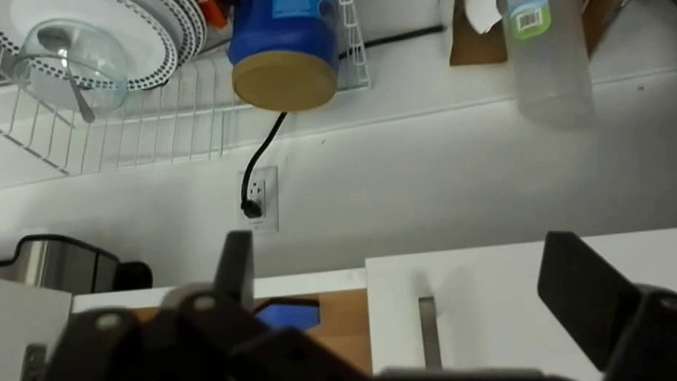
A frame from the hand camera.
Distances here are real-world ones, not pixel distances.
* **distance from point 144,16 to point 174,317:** 0.657m.
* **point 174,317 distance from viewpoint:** 0.111m.
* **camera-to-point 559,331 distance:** 0.421m.
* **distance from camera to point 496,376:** 0.098m.
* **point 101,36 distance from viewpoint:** 0.721m.
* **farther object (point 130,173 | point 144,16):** Point 130,173.
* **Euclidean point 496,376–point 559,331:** 0.358m.
